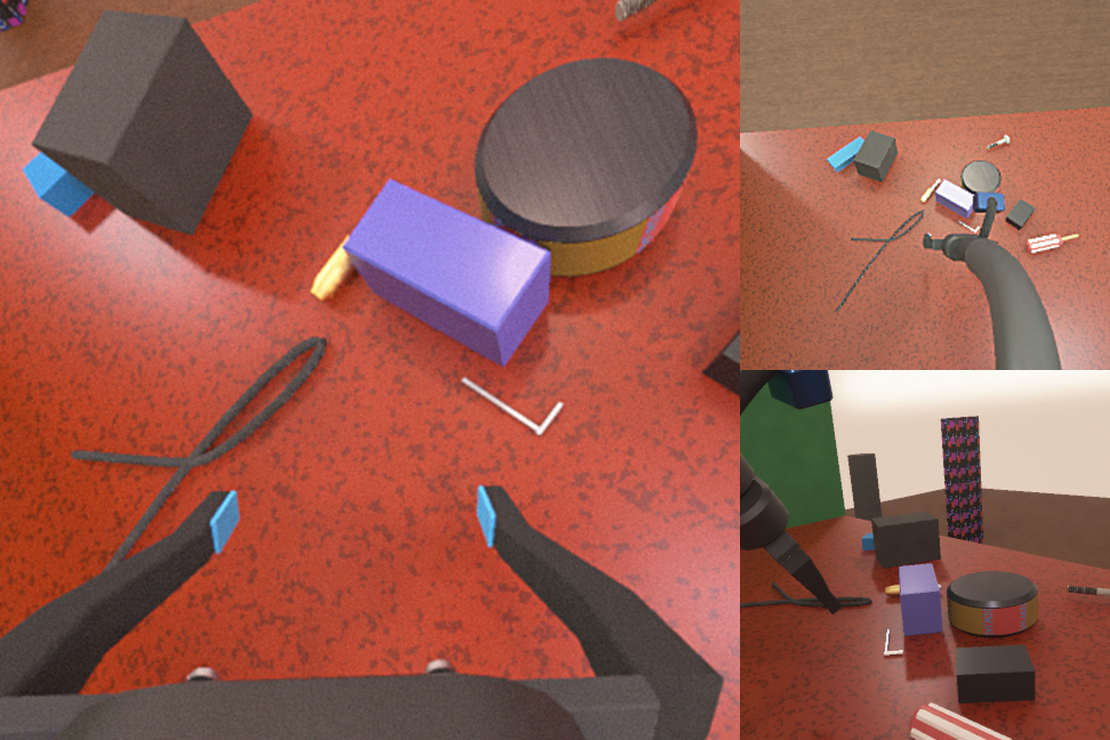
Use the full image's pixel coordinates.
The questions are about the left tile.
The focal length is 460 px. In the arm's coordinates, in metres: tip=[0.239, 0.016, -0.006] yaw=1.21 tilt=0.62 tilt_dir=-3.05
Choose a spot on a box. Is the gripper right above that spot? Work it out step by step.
Box: pixel (146, 120)
Where the gripper would land if lowered vertically: (408, 507)
Error right in the image: about -0.116 m
Error up in the image: about 0.194 m
Image right, in the arm's axes = (cos(yaw), sin(yaw)) = (cos(1.21), sin(1.21)) = (0.353, 0.936)
Image up, in the arm's axes = (-sin(yaw), cos(yaw)) = (-0.936, 0.353)
Move = error right * image right + error up * image up = -0.116 * (0.353, 0.936) + 0.194 * (-0.936, 0.353) = (-0.223, -0.040) m
New position = tip + move = (0.239, 0.016) + (-0.223, -0.040) = (0.016, -0.024) m
Length of the move = sqrt((-0.223)^2 + (-0.040)^2) = 0.227 m
Lined up (within 0.02 m)? 0.227 >= 0.02, so no
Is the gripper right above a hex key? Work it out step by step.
Hex key: pixel (514, 412)
Where the gripper would land if lowered vertically: (408, 507)
Error right in the image: about 0.049 m
Error up in the image: about 0.039 m
Image right, in the arm's axes = (cos(yaw), sin(yaw)) = (cos(1.21), sin(1.21)) = (0.353, 0.936)
Image up, in the arm's axes = (-sin(yaw), cos(yaw)) = (-0.936, 0.353)
Move = error right * image right + error up * image up = 0.049 * (0.353, 0.936) + 0.039 * (-0.936, 0.353) = (-0.019, 0.060) m
New position = tip + move = (0.239, 0.016) + (-0.019, 0.060) = (0.220, 0.076) m
Length of the move = sqrt((-0.019)^2 + 0.060^2) = 0.063 m
Lined up (within 0.02 m)? 0.063 >= 0.02, so no
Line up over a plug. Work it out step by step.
Plug: pixel (332, 276)
Where the gripper would land if lowered vertically: (408, 507)
Error right in the image: about -0.033 m
Error up in the image: about 0.115 m
Image right, in the arm's axes = (cos(yaw), sin(yaw)) = (cos(1.21), sin(1.21)) = (0.353, 0.936)
Image up, in the arm's axes = (-sin(yaw), cos(yaw)) = (-0.936, 0.353)
Move = error right * image right + error up * image up = -0.033 * (0.353, 0.936) + 0.115 * (-0.936, 0.353) = (-0.119, 0.010) m
New position = tip + move = (0.239, 0.016) + (-0.119, 0.010) = (0.120, 0.026) m
Length of the move = sqrt((-0.119)^2 + 0.010^2) = 0.119 m
Lined up before the move (within 0.02 m)? 0.119 >= 0.02, so no
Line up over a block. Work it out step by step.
Block: pixel (451, 271)
Where the gripper would land if lowered vertically: (408, 507)
Error right in the image: about 0.031 m
Error up in the image: about 0.089 m
Image right, in the arm's axes = (cos(yaw), sin(yaw)) = (cos(1.21), sin(1.21)) = (0.353, 0.936)
Image up, in the arm's axes = (-sin(yaw), cos(yaw)) = (-0.936, 0.353)
Move = error right * image right + error up * image up = 0.031 * (0.353, 0.936) + 0.089 * (-0.936, 0.353) = (-0.072, 0.060) m
New position = tip + move = (0.239, 0.016) + (-0.072, 0.060) = (0.167, 0.076) m
Length of the move = sqrt((-0.072)^2 + 0.060^2) = 0.094 m
Lined up before the move (within 0.02 m)? 0.094 >= 0.02, so no
